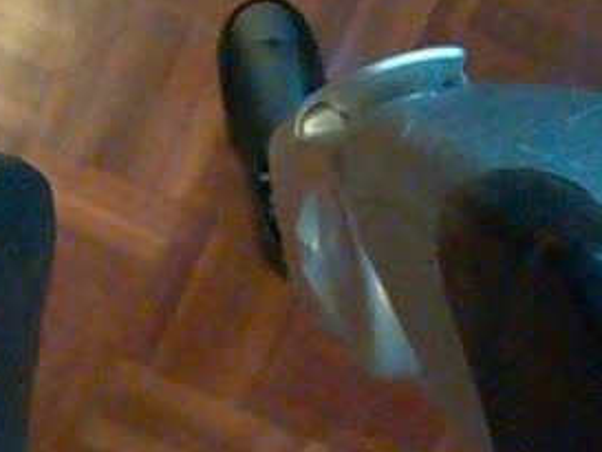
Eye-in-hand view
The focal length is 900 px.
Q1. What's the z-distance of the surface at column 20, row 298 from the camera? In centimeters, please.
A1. 7.8

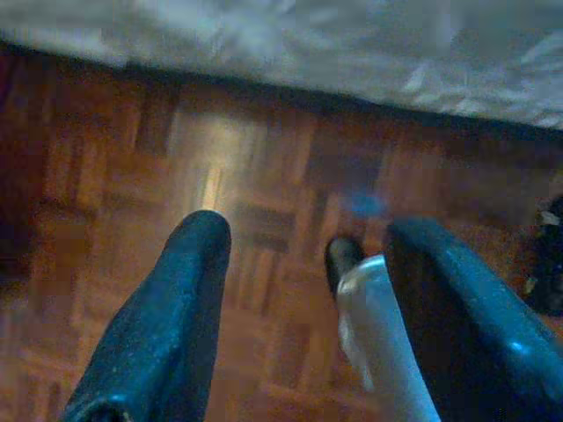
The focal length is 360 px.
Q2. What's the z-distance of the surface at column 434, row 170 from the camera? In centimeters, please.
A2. 61.9

